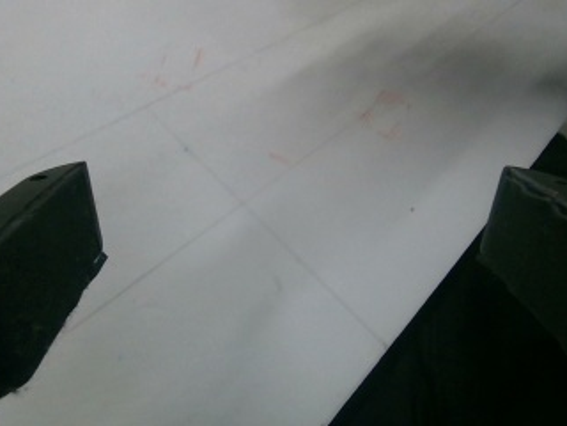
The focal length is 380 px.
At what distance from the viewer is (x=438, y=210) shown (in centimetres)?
24.6

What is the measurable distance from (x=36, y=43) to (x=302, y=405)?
0.28 meters

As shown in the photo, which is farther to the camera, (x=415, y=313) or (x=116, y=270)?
(x=415, y=313)

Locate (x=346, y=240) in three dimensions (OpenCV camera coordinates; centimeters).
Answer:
(3.5, 1.6, 22.0)

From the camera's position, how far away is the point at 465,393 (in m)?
0.20

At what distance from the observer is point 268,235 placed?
21.0 cm

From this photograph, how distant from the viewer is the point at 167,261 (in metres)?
0.19

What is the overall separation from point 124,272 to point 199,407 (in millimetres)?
71

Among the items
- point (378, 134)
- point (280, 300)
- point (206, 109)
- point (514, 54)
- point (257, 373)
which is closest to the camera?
point (257, 373)

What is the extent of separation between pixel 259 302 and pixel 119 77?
17.4 cm

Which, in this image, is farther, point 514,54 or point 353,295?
point 514,54

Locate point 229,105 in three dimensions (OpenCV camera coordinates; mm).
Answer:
(-36, -71, 254)

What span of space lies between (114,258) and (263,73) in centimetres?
16.8

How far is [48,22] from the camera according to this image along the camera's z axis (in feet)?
0.85

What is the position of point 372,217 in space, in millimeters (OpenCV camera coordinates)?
(53, 3, 232)

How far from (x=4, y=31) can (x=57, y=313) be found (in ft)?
0.88

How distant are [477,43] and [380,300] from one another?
0.28m

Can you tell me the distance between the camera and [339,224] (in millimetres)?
224

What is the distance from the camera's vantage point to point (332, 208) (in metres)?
0.23

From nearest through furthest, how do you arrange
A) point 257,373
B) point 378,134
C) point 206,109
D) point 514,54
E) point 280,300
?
point 257,373 → point 280,300 → point 206,109 → point 378,134 → point 514,54

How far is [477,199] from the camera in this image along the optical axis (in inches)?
10.15

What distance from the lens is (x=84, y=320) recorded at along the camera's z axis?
6.58 inches
